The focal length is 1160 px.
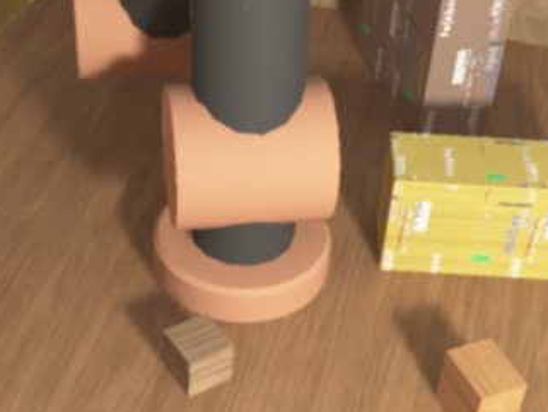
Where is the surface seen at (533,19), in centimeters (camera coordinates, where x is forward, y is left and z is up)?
(119.8, -26.2, 18.8)

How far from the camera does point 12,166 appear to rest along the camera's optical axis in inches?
39.68

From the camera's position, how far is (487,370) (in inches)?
31.05

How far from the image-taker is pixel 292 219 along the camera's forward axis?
854 millimetres

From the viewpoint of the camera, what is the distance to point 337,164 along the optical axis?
81.8cm

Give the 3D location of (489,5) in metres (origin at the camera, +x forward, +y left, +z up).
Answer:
(0.987, -0.179, 0.166)

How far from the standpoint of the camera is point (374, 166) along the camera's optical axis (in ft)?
3.405

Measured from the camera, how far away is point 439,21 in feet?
3.224

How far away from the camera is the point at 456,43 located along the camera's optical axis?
1003 mm

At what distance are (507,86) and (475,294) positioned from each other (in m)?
0.305

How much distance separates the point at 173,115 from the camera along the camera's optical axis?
0.805 metres

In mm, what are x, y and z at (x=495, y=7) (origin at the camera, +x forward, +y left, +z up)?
(991, -186, 165)

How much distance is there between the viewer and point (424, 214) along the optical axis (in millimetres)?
896
